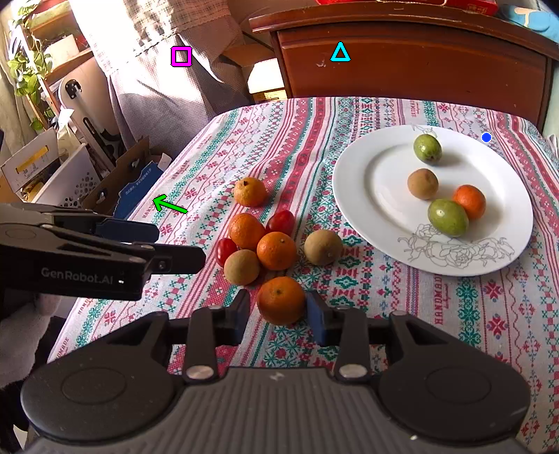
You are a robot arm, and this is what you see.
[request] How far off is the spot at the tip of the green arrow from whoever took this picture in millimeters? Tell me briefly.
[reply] Roughly 310mm from the viewpoint.
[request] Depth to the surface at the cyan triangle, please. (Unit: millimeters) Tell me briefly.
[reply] 303mm, roughly.
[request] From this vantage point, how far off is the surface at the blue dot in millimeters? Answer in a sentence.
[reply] The depth is 241mm.
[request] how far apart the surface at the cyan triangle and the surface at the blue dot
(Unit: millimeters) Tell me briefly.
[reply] Roughly 237mm in a straight line.
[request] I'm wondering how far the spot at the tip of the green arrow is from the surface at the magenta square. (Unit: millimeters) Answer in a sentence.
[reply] I get 361mm.
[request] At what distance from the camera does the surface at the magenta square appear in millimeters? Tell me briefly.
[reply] 432mm or so.
